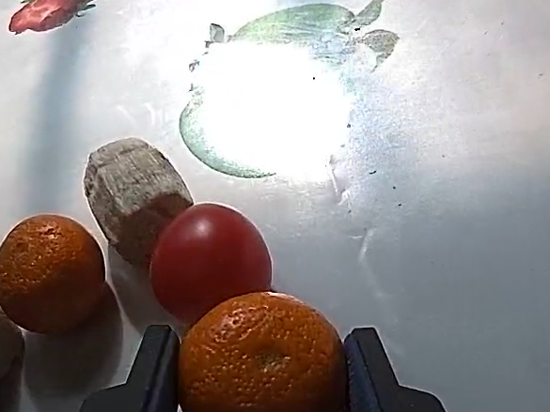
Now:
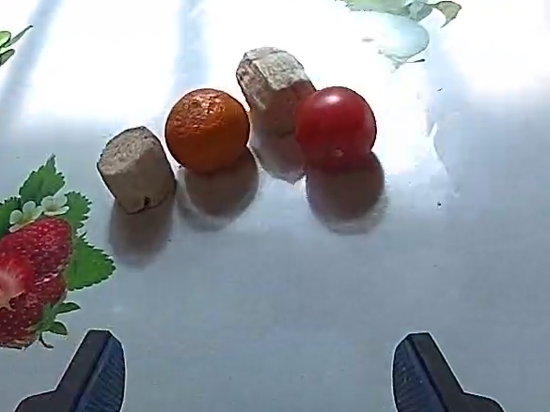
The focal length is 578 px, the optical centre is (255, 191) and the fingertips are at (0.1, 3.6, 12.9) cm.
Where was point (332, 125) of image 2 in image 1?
[202, 265]
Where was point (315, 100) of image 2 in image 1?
[177, 231]
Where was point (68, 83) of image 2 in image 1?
out of view
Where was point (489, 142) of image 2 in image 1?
[449, 254]
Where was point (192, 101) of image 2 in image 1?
[18, 242]
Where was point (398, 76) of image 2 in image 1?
[316, 151]
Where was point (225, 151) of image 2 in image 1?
[67, 307]
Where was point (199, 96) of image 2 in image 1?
[28, 232]
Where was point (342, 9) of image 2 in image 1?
[242, 56]
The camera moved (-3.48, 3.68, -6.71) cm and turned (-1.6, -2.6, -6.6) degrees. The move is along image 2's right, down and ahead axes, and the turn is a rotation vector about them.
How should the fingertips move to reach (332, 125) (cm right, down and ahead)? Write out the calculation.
Match in image 1: (202, 265)
Lens distortion: small
Corrected for the turn = (202, 265) rotated by (1.6, 2.6, 6.6) degrees = (221, 243)
Shift in y = 243 − 125 = 118 px
Pixels from centre = 243 − 191 = 52 px
Depth = (focal length × move down − pixels from centre × move ahead) ÷ shift = (578 × 3.68 − 52 × (-6.71)) ÷ 118 = (2127.04 − (-348.92)) ÷ 118 = 2475.96 ÷ 118 = 21.0 cm
Right of the camera = (x − centre x) × depth ÷ focal length = (332 − 255) × 21.0 ÷ 578 = 2.8 cm
Down from the camera = (y − centre y) × depth ÷ focal length = (125 − 191) × 21.0 ÷ 578 = -2.4 cm
From the fingertips = (right, down, depth) − fingertips = (2.8, -2.4, 21.0) − (0.1, 3.6, 12.9) = (2.7, -6.0, 8.1) cm
Between the fingers? no
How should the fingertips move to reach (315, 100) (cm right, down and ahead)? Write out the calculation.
Match in image 1: (177, 231)
Lens distortion: small
Corrected for the turn = (177, 231) rotated by (1.6, 2.6, 6.6) degrees = (200, 207)
Shift in x = 200 − 315 = -115 px
Pixels from centre = 200 − 255 = -55 px
Depth = (focal length × move right − pixels from centre × move ahead) ÷ shift = (578 × (-3.48) − (-55) × (-6.71)) ÷ (-115) = (-2011.44 − 369.05) ÷ (-115) = -2380.49 ÷ (-115) = 20.7 cm
Right of the camera = (x − centre x) × depth ÷ focal length = (315 − 255) × 20.7 ÷ 578 = 2.1 cm
Down from the camera = (y − centre y) × depth ÷ focal length = (100 − 191) × 20.7 ÷ 578 = -3.3 cm
From the fingertips = (right, down, depth) − fingertips = (2.1, -3.3, 20.7) − (0.1, 3.6, 12.9) = (2.0, -6.9, 7.8) cm
Between the fingers? no
